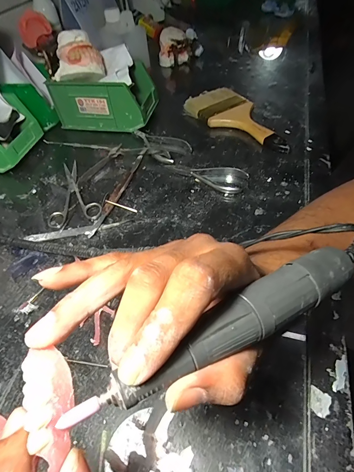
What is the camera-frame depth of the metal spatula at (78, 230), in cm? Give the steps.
Edges: (23, 238), (131, 220)
Physical size across the view ~ 14.3 cm
Size in the image = sqrt((131 - 23)**2 + (238 - 220)**2) = 109 px
Focal length ~ 290 px
Depth = focal length * physical size / size in the image = 290 * 14.3 / 109 = 38.0 cm
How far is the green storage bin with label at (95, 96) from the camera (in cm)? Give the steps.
Edges: (57, 113), (156, 91)
Physical size across the view ~ 19.0 cm
Size in the image = sqrt((156 - 57)**2 + (113 - 91)**2) = 101 px
Depth = focal length * physical size / size in the image = 290 * 19.0 / 101 = 54.6 cm
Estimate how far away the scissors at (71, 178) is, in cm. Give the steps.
Edges: (63, 163), (63, 228)
Physical size across the view ~ 9.6 cm
Size in the image = 228 - 163 = 65 px
Depth = focal length * physical size / size in the image = 290 * 9.6 / 65 = 42.8 cm
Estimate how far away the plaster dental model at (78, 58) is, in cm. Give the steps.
Edges: (54, 74), (105, 74)
Physical size across the view ~ 8.4 cm
Size in the image = 105 - 54 = 51 px
Depth = focal length * physical size / size in the image = 290 * 8.4 / 51 = 47.8 cm
